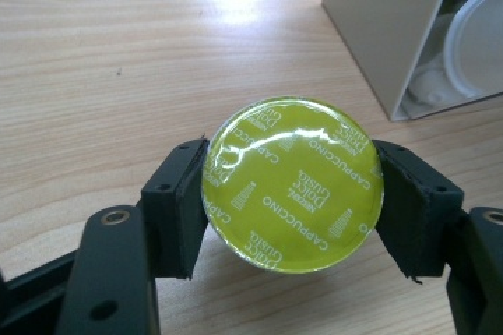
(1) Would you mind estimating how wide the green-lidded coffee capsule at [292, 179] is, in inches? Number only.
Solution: 2.1
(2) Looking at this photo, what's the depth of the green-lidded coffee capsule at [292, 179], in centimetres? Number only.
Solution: 8.9
